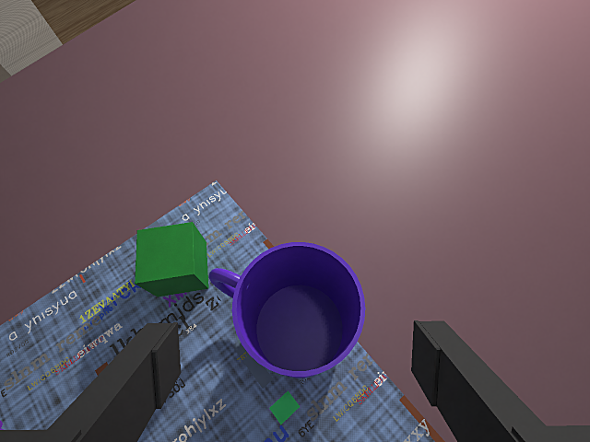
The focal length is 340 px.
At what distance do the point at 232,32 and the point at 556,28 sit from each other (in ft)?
1.588

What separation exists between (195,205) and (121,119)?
0.569ft

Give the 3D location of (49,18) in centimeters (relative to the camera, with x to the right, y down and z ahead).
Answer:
(-113.0, -93.0, 155.7)

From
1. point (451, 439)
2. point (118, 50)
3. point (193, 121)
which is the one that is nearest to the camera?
point (451, 439)

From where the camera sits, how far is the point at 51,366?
31.6 cm

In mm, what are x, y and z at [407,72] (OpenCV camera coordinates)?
(157, -207, 471)

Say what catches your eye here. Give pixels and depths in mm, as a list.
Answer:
- mug [295, 308]: 331 mm
- block [171, 260]: 304 mm

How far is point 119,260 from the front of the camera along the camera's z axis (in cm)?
36.0

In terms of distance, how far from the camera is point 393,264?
353 millimetres

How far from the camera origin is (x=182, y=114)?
17.55 inches

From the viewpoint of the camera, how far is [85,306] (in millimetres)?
340

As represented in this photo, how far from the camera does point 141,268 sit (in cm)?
30.1

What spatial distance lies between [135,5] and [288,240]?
480mm

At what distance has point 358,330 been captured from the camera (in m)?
0.216

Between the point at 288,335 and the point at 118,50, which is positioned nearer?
the point at 288,335

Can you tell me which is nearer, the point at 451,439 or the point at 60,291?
the point at 451,439

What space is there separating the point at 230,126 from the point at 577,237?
41.7 cm

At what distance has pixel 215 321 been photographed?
1.087 feet
